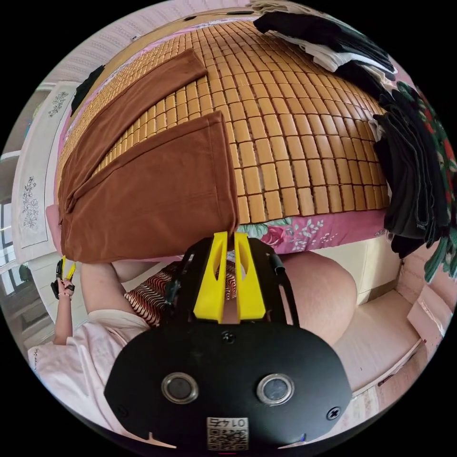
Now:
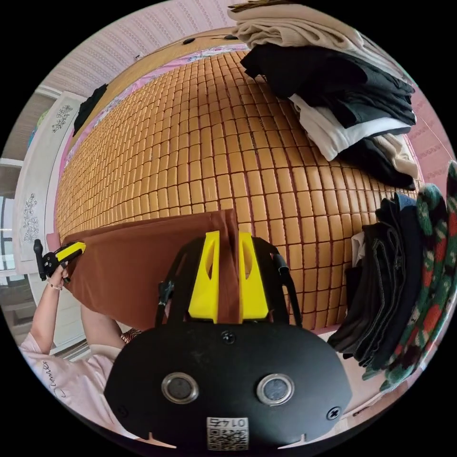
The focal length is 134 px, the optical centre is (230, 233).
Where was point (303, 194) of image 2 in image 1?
[320, 88]
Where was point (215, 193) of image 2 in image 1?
[247, 82]
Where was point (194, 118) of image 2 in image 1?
[217, 52]
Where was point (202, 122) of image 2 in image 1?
[225, 52]
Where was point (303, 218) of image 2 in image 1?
[325, 100]
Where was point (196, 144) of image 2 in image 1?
[222, 62]
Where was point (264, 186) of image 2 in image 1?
[288, 80]
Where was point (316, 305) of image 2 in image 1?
[361, 177]
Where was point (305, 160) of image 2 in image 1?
[315, 72]
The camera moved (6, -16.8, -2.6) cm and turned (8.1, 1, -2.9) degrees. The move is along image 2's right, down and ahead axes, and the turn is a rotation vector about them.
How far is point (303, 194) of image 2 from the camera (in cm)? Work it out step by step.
Same point in image 1: (320, 88)
Lens distortion: too large to triangulate
Depth ≈ 17.1 cm
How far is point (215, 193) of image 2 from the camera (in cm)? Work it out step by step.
Same point in image 1: (247, 82)
Lens distortion: too large to triangulate
Depth ≈ 19.5 cm
